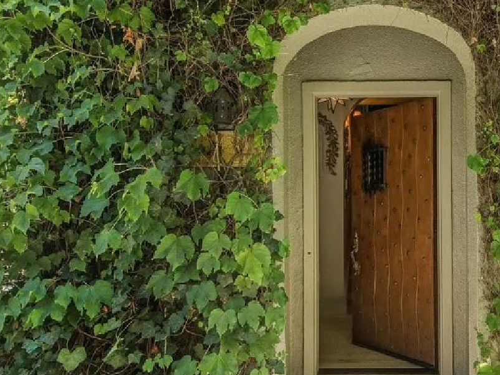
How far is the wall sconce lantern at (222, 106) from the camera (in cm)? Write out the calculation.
Edges: (222, 87), (225, 130)
True span ≈ 25.0 cm
Apparent span = √((225 − 222)² + (130 − 87)²) = 43 px
Focal length ≈ 480 px
Depth = focal length × true span ÷ apparent span = 480 × 25.0 ÷ 43 = 279.1 cm
